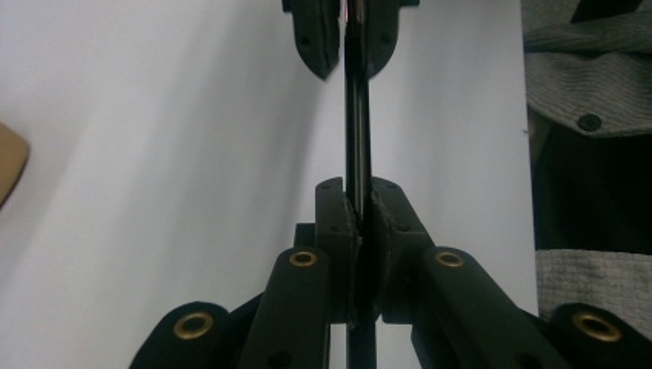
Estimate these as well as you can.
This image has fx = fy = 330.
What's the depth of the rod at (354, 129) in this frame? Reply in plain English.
The range from the camera to the rod at (354, 129) is 92mm.
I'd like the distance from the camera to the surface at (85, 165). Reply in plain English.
In this image, the depth of the surface at (85, 165) is roughly 213mm.
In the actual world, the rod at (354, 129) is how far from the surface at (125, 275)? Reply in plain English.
The surface at (125, 275) lies at a distance from the rod at (354, 129) of about 167mm.
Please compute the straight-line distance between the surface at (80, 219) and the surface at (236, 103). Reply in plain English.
The 3D distance between the surface at (80, 219) and the surface at (236, 103) comes to 118mm.
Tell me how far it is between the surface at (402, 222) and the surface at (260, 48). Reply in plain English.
The 3D distance between the surface at (402, 222) and the surface at (260, 48) comes to 198mm.
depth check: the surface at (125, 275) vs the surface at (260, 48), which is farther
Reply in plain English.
When the surface at (125, 275) and the surface at (260, 48) are compared by camera distance, the farther is the surface at (260, 48).
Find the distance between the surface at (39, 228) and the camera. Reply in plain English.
The surface at (39, 228) has a depth from the camera of 200mm.
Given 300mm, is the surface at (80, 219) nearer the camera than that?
Yes.
